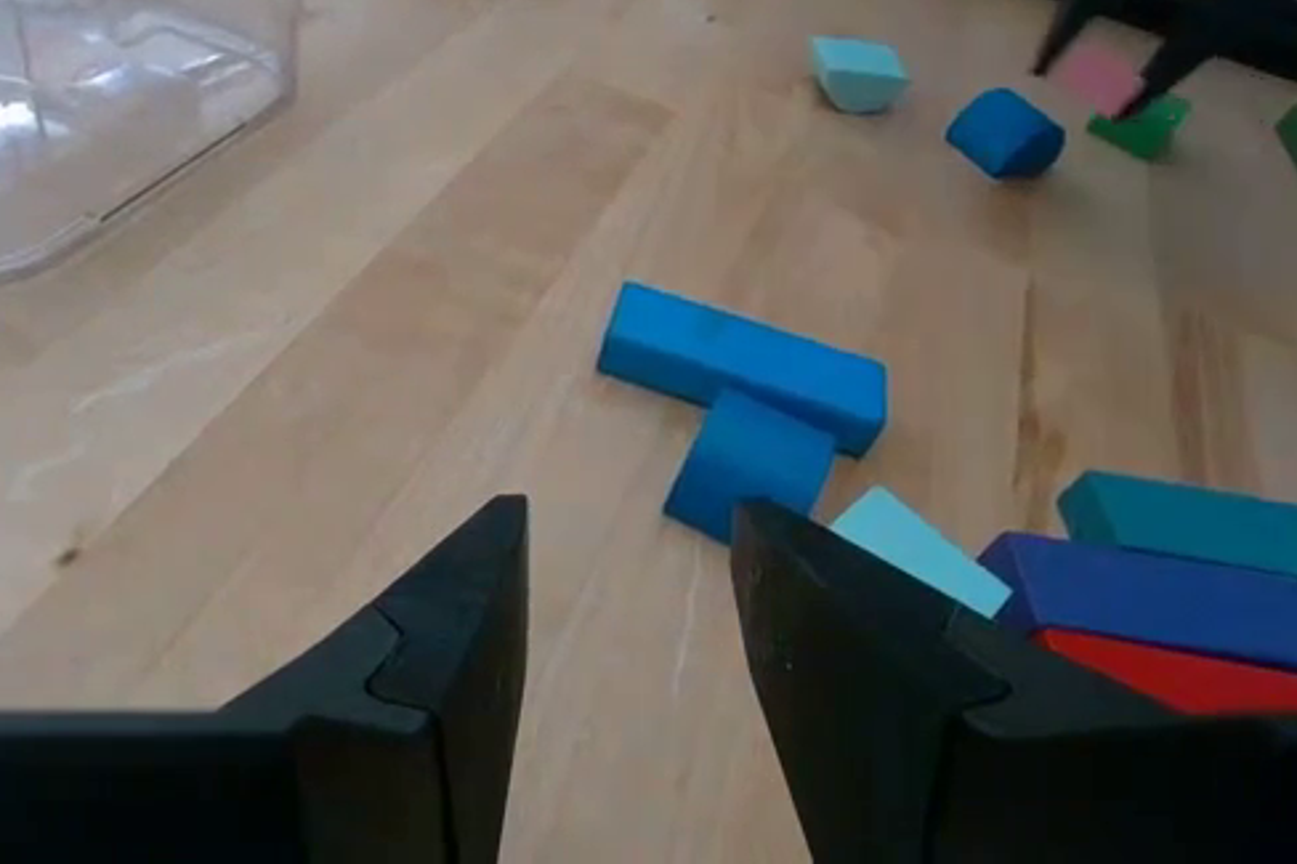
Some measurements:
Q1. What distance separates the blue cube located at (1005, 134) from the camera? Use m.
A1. Depth: 0.337 metres.

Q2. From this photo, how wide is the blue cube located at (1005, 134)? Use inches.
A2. Around 1.6 inches, I'd say.

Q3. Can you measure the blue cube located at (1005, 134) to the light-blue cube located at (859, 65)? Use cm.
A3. About 6.3 centimetres, straight-line.

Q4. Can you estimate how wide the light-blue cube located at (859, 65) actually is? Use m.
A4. Roughly 0.038 metres.

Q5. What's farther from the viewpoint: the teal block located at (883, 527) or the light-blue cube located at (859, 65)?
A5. The light-blue cube is more distant.

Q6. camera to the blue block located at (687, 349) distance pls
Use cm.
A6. About 22.3 centimetres.

